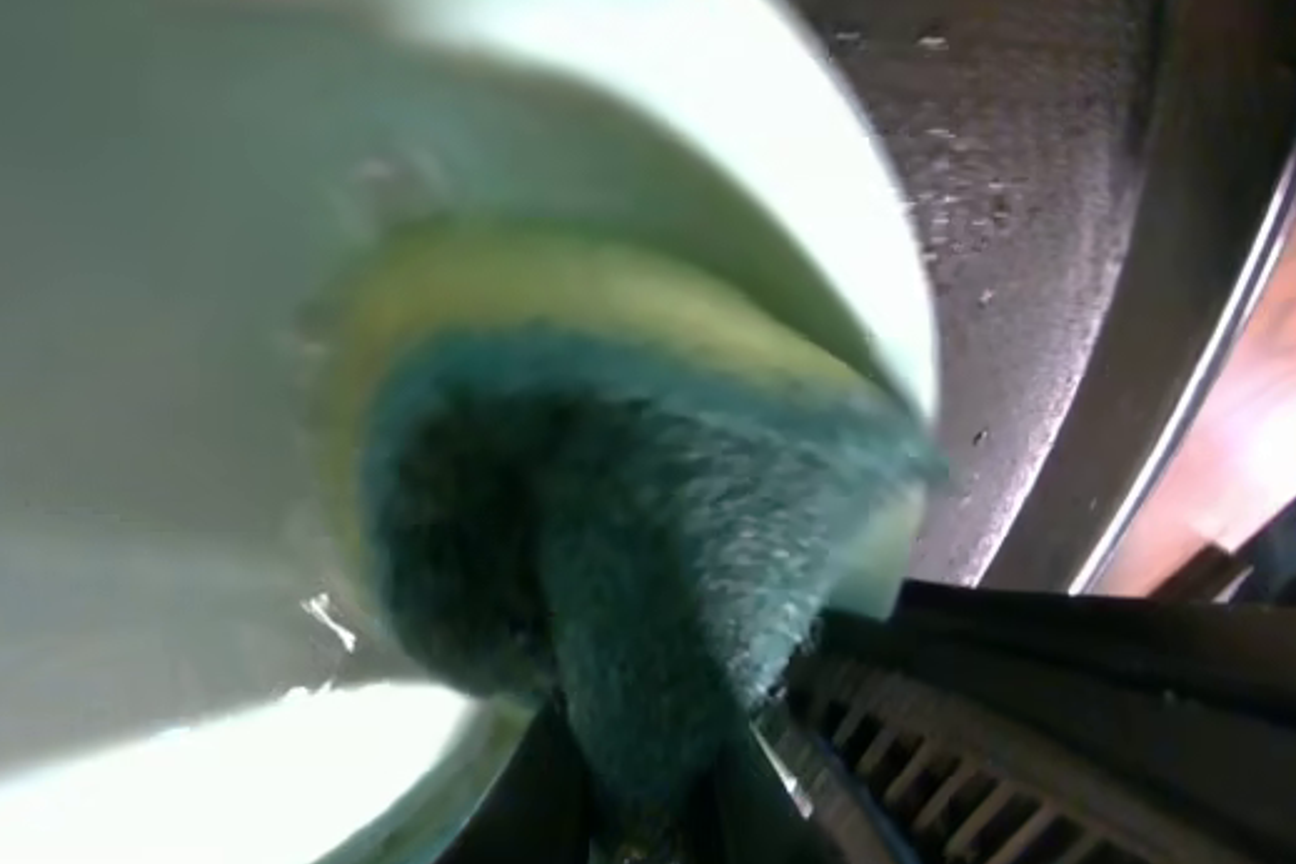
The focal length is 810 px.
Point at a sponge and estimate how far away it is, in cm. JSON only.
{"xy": [615, 468], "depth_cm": 7.8}
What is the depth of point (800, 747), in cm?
10.8
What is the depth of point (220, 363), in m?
0.07
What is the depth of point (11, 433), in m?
0.06
